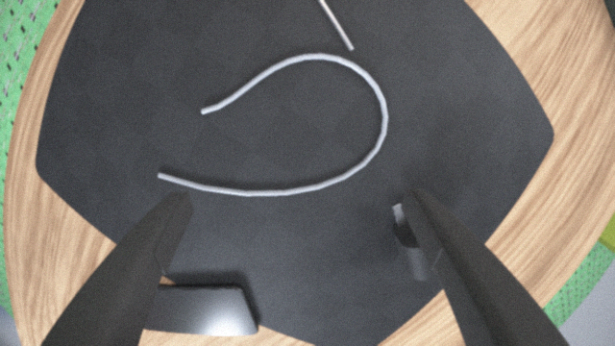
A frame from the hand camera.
The remaining forward travel before the fingers are even with the hex key near column 336, row 24 is 3.5 inches.
Compared with the fingertips, the phone near column 202, row 309 sits off to the side by 3.8 inches to the left.
The distance separating pixel column 564, row 114 from the fingertips is 11.9 inches.
The alignment correction needed for the hex key near column 336, row 24 in the gripper frame is 1.1 inches to the right and 2.9 inches up.
Compared with the jaws, pixel column 359, row 34 is off to the right.
